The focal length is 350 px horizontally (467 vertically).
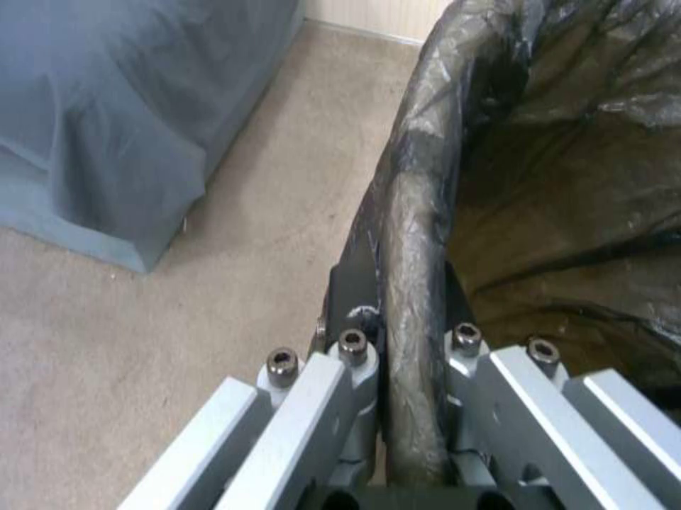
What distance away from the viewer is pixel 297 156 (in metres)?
0.748

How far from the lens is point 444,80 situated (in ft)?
0.442

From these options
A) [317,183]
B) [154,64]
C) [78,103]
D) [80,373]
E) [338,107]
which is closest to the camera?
[78,103]

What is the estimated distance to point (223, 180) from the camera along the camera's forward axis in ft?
2.307

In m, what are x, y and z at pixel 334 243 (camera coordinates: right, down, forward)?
(-0.011, -0.025, 0.634)

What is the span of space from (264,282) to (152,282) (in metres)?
0.186

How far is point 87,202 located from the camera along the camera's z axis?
16.01 inches

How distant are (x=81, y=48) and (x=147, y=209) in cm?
15.0

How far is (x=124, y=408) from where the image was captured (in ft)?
1.576

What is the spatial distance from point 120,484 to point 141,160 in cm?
30.3

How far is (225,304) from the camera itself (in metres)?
0.567

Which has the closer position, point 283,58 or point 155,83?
point 155,83

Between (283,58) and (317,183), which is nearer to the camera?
(317,183)

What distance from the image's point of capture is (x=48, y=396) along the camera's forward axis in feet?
1.580

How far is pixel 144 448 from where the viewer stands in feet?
1.497

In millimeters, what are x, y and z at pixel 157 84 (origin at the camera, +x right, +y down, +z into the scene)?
(-230, -167, 435)

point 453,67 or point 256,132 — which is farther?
point 256,132

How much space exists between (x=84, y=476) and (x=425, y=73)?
53.0cm

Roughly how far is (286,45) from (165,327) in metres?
0.612

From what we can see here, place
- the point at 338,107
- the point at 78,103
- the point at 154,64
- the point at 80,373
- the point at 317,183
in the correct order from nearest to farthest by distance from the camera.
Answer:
the point at 78,103
the point at 154,64
the point at 80,373
the point at 317,183
the point at 338,107

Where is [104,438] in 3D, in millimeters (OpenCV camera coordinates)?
(-312, 175, 460)

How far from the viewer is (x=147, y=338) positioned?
1.745 ft

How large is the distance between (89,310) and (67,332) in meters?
0.036
